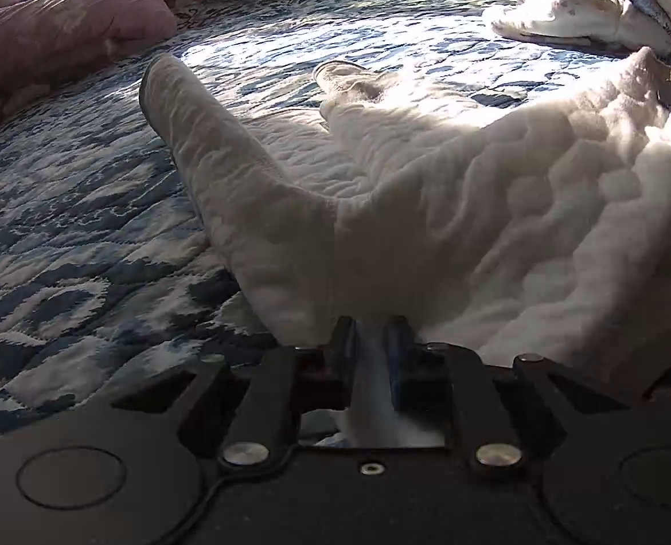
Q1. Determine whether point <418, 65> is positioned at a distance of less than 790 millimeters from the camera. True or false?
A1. true

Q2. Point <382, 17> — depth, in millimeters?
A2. 699 millimeters or so.

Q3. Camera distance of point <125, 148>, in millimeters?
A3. 392 millimeters or so.

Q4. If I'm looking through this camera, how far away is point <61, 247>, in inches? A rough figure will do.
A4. It's about 10 inches away.

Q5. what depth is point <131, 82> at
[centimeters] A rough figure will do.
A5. Looks like 69 centimeters.

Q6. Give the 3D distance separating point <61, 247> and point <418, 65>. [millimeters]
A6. It's about 392 millimeters.

